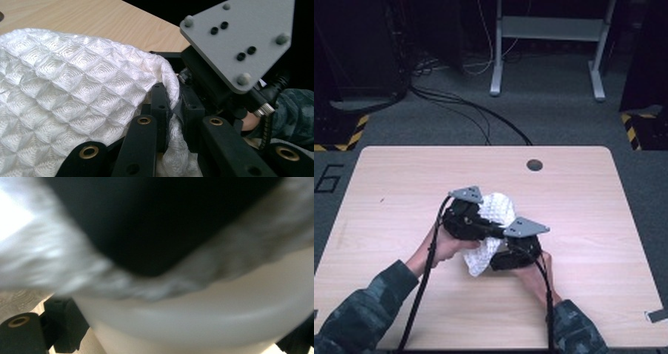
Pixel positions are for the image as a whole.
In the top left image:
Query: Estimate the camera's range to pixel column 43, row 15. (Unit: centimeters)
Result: Approximately 31.4 cm.
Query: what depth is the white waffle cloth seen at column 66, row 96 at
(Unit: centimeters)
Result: Approximately 11.0 cm.
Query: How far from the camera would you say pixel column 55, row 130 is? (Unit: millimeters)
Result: Approximately 109 mm.
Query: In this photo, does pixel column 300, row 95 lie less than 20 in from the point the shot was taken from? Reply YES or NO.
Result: YES.
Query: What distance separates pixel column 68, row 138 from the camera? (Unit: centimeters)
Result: Approximately 10.6 cm.
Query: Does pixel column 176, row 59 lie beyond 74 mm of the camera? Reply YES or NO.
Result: YES.
